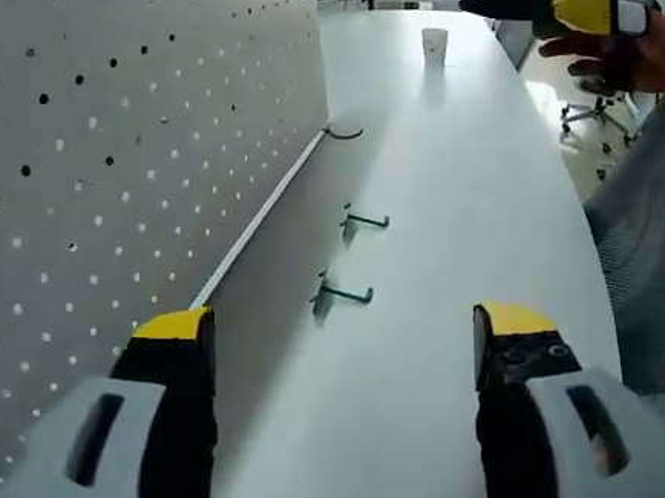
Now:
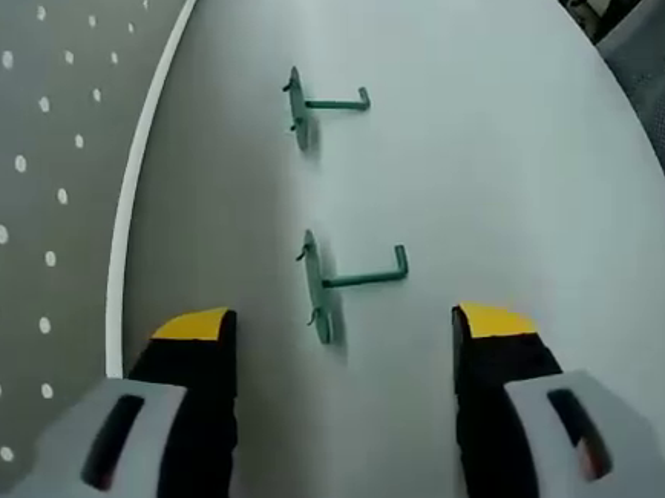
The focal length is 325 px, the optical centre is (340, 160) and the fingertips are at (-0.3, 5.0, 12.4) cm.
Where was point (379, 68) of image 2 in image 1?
[410, 206]
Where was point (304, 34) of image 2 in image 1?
[370, 182]
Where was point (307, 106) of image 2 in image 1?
[352, 218]
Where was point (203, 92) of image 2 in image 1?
[291, 214]
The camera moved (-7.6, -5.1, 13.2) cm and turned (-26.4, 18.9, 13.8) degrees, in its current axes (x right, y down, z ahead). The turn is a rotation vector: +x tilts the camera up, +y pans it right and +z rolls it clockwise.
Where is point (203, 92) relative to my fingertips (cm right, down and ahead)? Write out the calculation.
In image 1: (291, 214)
Lens distortion: too large to triangulate
Estimated depth: about 18.1 cm
Right of the camera: about -8.3 cm
Down from the camera: about -4.1 cm
Offset = (right, down, depth) - fingertips = (-8.3, -4.1, 18.1) - (-0.3, 5.0, 12.4) = (-8.0, -9.1, 5.7) cm
If I closed now, would that point be between the fingertips? no
